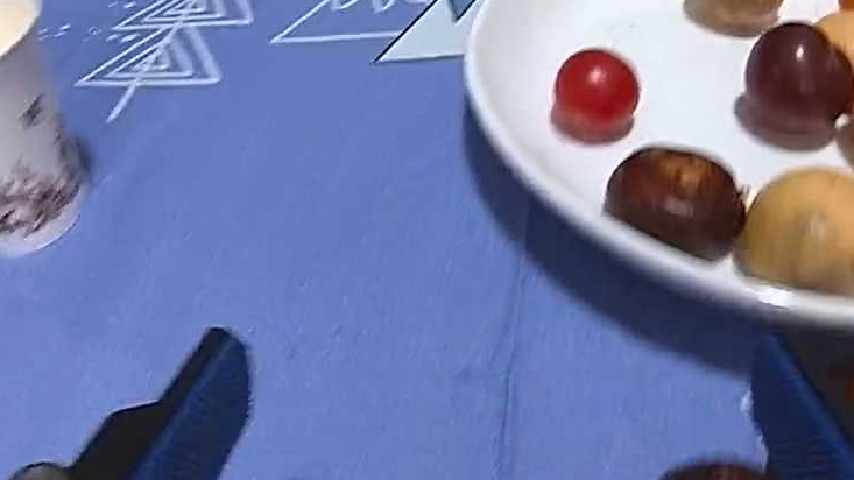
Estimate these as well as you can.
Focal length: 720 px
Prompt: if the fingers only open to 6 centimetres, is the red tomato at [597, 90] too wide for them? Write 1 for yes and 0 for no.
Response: 0

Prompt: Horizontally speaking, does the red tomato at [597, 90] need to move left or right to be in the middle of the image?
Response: left

